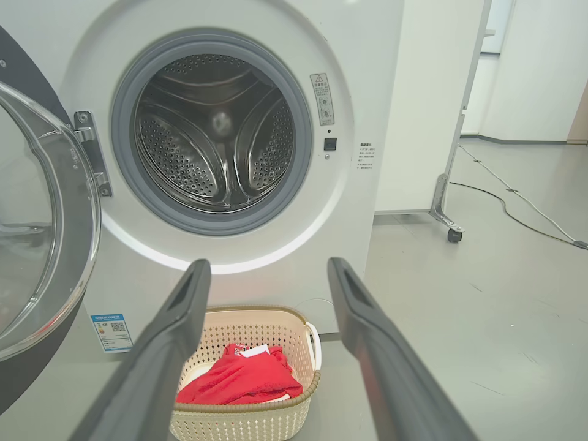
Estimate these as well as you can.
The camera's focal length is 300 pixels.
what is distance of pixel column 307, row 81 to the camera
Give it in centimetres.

49.2 cm

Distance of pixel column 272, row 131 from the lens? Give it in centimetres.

54.1 cm

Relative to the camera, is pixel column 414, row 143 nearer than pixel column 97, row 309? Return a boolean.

False

